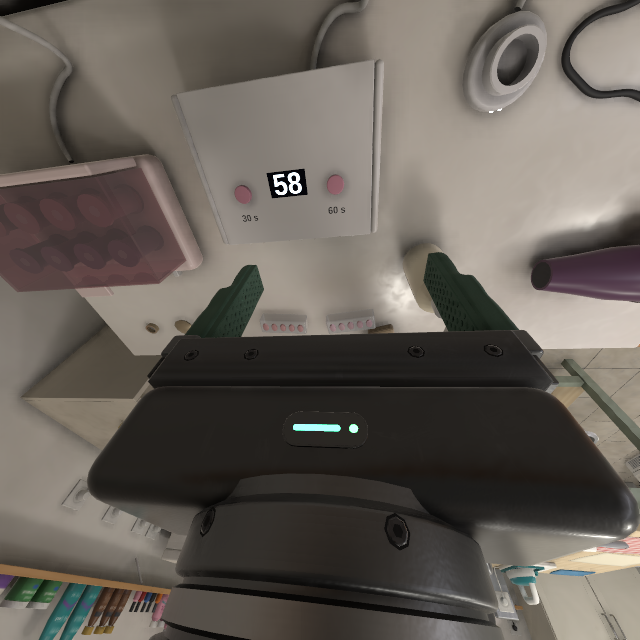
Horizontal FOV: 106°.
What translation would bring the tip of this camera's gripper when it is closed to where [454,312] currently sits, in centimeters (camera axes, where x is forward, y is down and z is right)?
(-5.0, 2.8, 4.9)

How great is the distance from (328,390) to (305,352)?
1.6 cm

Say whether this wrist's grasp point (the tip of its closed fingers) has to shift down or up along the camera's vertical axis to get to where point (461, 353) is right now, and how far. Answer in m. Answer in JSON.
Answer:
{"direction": "down", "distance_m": 0.041}

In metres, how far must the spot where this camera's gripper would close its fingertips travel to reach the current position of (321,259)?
0.243

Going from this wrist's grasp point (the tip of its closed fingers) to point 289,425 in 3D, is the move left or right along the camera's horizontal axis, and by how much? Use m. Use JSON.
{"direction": "left", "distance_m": 0.020}

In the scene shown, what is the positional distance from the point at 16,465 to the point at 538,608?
12.198ft

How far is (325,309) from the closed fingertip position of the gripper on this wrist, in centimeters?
29.7

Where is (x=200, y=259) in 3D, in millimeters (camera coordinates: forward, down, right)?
(392, -99, -196)

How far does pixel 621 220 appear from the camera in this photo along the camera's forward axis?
1.058 ft

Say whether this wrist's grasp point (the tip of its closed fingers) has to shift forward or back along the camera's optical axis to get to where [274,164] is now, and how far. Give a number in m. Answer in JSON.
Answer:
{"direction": "forward", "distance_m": 0.081}

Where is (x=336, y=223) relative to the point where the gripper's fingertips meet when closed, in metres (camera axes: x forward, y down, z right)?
(0.112, -0.078, 0.006)

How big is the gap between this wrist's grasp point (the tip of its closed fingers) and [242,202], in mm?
171

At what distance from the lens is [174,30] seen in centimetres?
24.7

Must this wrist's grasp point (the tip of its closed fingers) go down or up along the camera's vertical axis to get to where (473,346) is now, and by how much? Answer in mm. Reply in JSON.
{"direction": "down", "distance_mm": 39}

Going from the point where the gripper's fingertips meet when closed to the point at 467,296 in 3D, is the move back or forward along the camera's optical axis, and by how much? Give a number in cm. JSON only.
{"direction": "back", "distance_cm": 5.2}

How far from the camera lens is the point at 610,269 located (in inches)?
12.09

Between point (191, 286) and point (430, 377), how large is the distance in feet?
1.566

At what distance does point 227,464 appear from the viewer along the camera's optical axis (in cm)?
5.0

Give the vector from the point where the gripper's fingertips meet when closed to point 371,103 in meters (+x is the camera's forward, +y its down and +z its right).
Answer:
(0.047, -0.156, 0.032)

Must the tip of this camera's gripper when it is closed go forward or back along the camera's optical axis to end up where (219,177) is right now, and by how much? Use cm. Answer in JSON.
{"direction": "forward", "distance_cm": 9.2}
